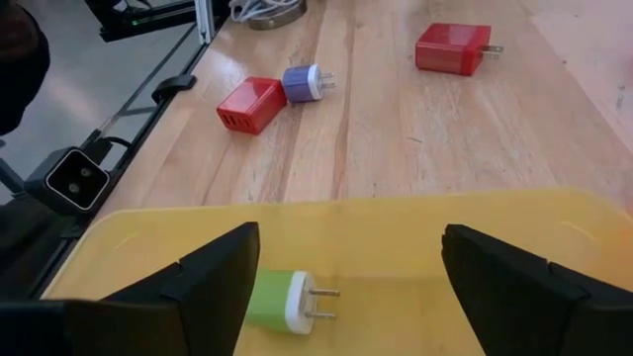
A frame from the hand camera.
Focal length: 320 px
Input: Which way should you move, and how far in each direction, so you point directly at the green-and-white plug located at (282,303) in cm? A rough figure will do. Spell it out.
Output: Three centimetres left / six centimetres down
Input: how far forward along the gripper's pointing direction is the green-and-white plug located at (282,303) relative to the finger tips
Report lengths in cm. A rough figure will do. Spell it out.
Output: Three centimetres
